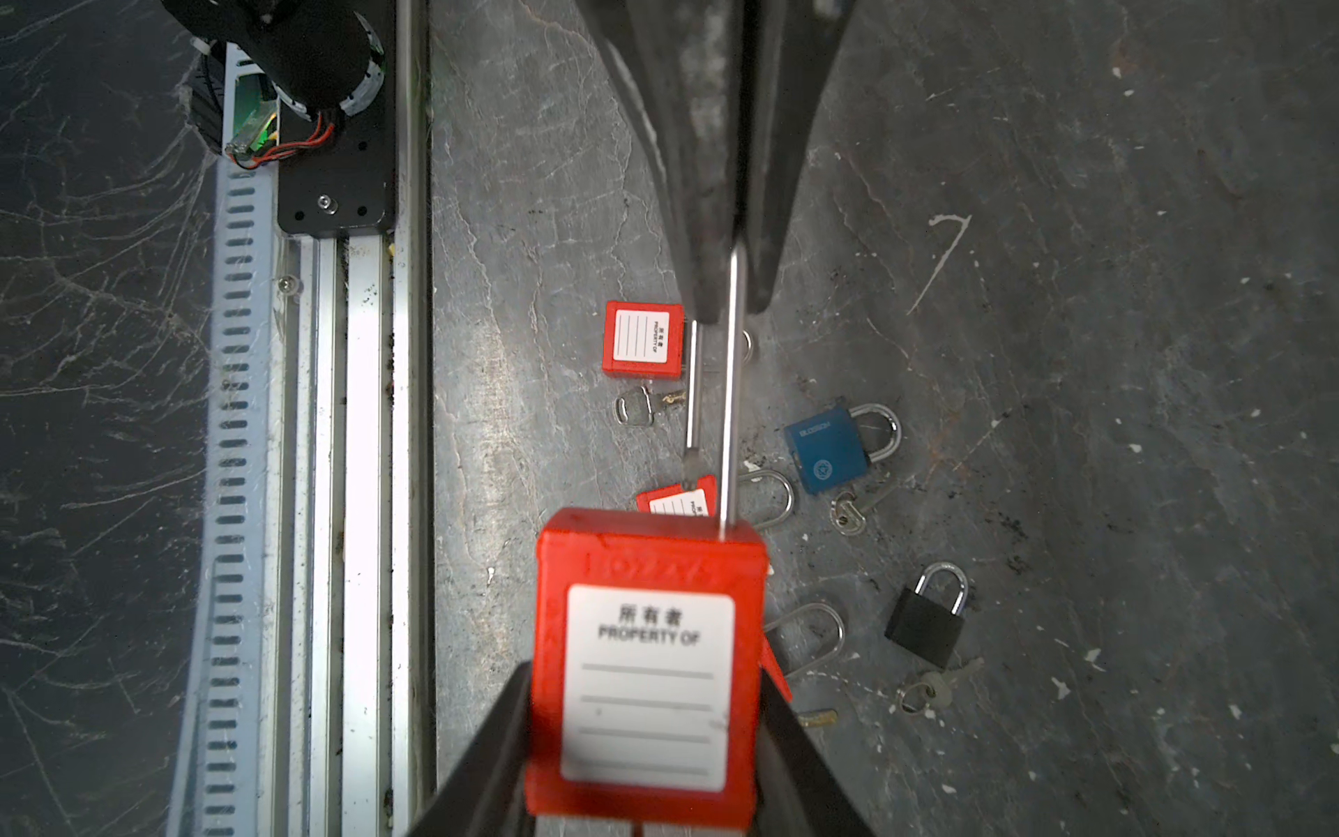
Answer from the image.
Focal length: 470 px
Prompt: Compared with 5 cm, is the black padlock located at (923, 629) wider? Yes or no?
Response: no

Prompt: Given the location of the blue padlock located at (830, 455), what camera-frame translation (left/right, up/down, forward/back) would bring the black padlock located at (923, 629) to it?
Response: 4.7 cm left, then 8.7 cm up, then 0.8 cm forward

Prompt: In this photo, which way must the key located at (639, 402) travel vertically to reach the black padlock located at (923, 629): up or down?
Response: down

